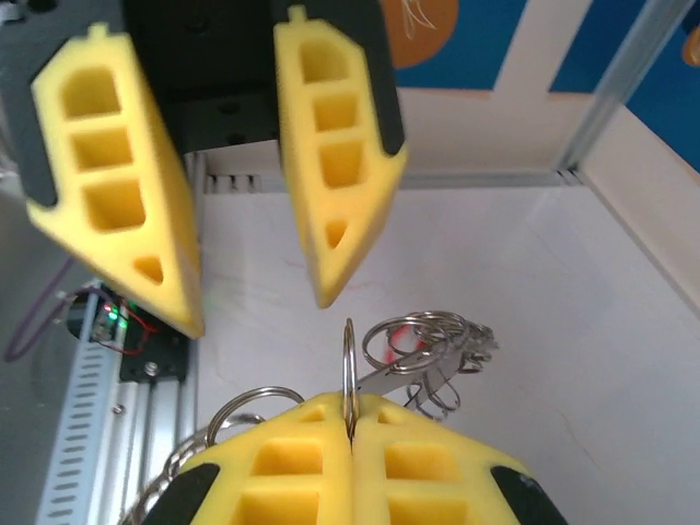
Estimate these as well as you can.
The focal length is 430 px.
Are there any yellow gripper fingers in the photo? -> Yes, there are yellow gripper fingers in the photo.
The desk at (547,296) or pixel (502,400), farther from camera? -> The desk at (547,296) is the more distant one.
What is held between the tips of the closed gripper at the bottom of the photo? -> A metal ring.
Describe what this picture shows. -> Two robot grippers with yellow fingers, one open at the top and one closed on a metal ring at the bottom, are above a white surface with more metal rings in view.
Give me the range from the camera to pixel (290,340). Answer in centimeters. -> I'd say 51.8 centimetres.
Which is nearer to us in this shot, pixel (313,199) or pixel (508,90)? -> It's pixel (313,199).
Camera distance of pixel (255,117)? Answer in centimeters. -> The depth is 14.3 centimetres.
